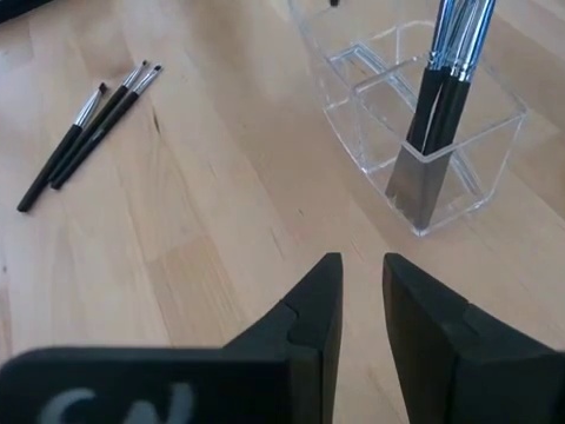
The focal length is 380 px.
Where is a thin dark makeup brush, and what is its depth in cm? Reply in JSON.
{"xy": [39, 184], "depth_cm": 29.7}
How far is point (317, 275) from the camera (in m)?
0.087
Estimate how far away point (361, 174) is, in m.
0.257
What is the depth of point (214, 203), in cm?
26.5
